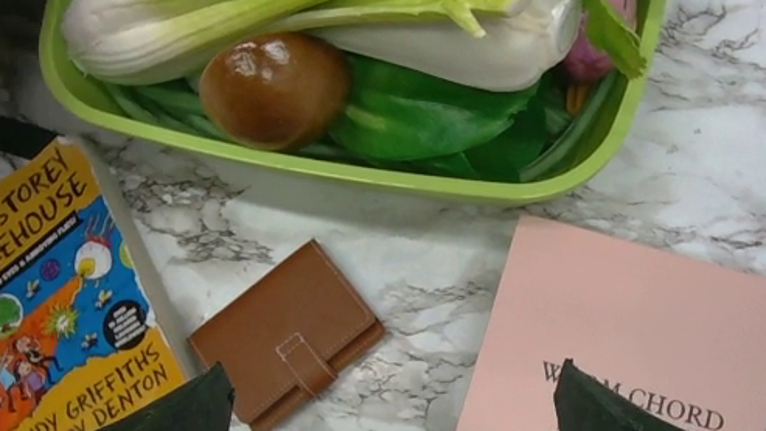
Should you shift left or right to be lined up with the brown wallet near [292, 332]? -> left
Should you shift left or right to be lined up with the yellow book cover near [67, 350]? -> left
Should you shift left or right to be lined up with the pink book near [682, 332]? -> right
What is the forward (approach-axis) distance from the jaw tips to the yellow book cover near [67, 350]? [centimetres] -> 14.2 cm
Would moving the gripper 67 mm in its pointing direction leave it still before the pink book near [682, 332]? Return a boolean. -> true
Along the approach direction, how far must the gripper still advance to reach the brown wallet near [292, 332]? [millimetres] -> 149 mm
